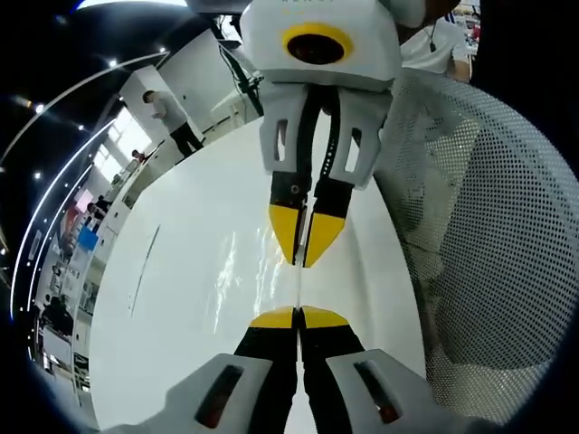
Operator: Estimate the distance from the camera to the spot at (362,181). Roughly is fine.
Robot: 121 millimeters.
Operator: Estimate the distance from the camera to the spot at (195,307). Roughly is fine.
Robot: 252 millimeters.
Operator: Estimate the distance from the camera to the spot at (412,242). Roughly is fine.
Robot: 194 millimeters.
